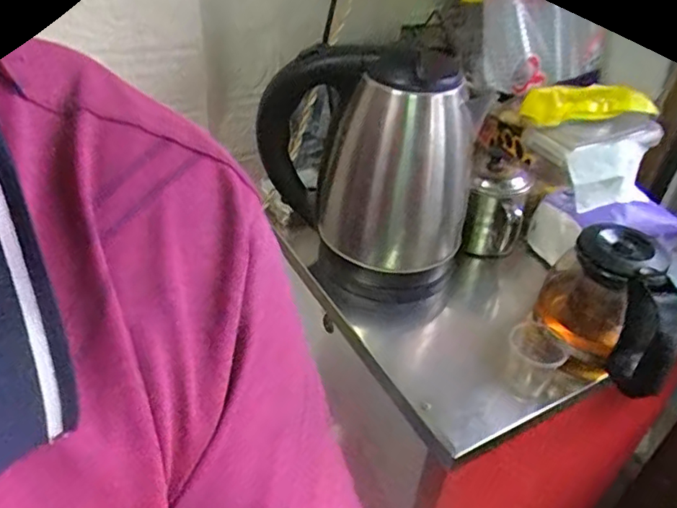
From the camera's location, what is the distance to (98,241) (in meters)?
0.187

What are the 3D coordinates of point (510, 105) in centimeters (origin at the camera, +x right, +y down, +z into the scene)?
(21.7, -18.7, 72.4)

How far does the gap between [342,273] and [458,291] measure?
17.1cm

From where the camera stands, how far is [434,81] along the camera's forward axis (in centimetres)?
57.8

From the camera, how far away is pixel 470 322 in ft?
2.267

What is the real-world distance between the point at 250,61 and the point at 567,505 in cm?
73.8

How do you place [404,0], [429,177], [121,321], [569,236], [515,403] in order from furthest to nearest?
[404,0] > [569,236] > [429,177] > [515,403] > [121,321]

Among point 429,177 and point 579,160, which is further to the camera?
point 579,160

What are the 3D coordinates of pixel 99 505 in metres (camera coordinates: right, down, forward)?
(-0.080, 0.084, 0.192)

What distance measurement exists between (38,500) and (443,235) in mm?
497

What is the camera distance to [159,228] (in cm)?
20.4

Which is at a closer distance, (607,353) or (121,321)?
(121,321)

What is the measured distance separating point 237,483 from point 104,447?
0.060 m

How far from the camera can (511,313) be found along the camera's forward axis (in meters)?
0.708

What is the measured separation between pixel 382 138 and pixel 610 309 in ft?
0.874

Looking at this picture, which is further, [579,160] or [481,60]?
[481,60]

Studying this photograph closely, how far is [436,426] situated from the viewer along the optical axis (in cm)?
49.2

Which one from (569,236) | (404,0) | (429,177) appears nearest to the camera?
(429,177)

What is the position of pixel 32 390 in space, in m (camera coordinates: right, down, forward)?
(-0.091, 0.040, 0.171)

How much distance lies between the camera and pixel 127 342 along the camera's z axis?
190 millimetres

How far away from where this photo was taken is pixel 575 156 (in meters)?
0.673

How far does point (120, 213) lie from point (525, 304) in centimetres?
57.5

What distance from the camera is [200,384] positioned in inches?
8.18
